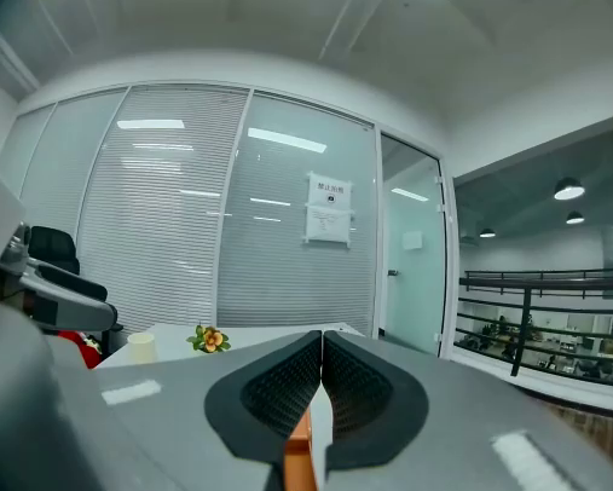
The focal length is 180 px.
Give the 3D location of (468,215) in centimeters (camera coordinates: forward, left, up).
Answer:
(299.6, -341.3, 63.6)

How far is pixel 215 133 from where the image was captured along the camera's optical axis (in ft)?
3.484

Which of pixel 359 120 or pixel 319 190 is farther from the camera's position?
pixel 359 120

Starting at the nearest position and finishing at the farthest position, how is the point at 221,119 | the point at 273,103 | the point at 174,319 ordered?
1. the point at 174,319
2. the point at 221,119
3. the point at 273,103

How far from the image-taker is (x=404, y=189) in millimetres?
1768

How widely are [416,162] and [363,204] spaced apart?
3.157 feet

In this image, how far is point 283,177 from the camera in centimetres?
115.7

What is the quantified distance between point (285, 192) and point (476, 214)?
4084mm

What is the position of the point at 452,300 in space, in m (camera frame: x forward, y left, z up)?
(1.449, -1.441, -0.559)

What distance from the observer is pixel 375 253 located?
1.286 m

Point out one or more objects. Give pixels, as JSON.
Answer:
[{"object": "box", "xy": [299, 460]}]

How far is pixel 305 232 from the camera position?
45.91 inches

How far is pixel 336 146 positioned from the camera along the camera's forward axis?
1271 millimetres

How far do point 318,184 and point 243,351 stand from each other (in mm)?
1223

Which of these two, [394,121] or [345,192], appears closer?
[345,192]

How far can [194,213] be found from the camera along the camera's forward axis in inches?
39.67

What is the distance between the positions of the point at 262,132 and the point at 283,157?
241mm

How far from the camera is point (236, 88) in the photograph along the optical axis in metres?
1.104
